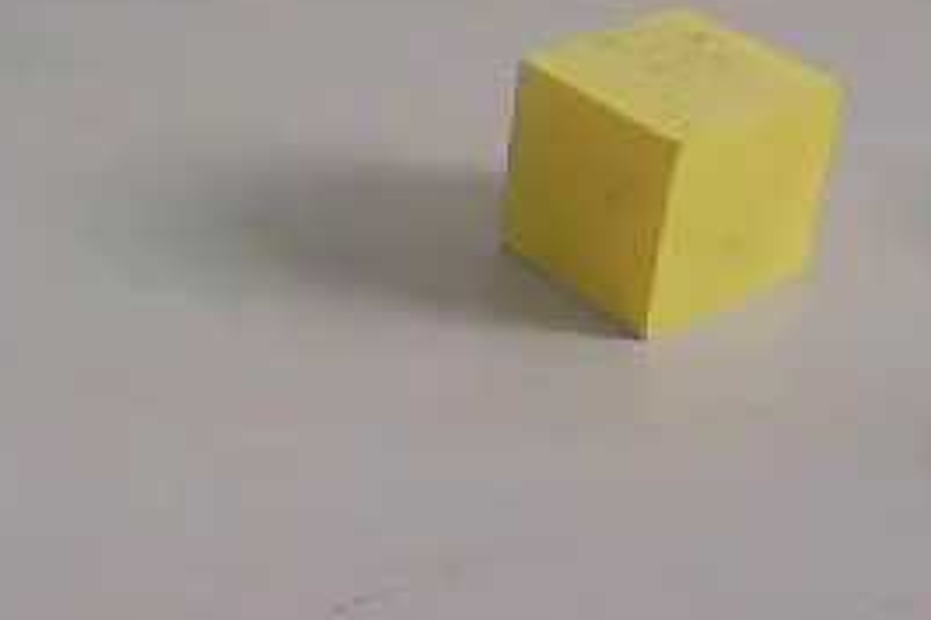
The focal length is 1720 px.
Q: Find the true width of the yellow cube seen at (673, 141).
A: 3.3 inches
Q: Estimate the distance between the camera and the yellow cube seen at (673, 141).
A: 16.7 inches
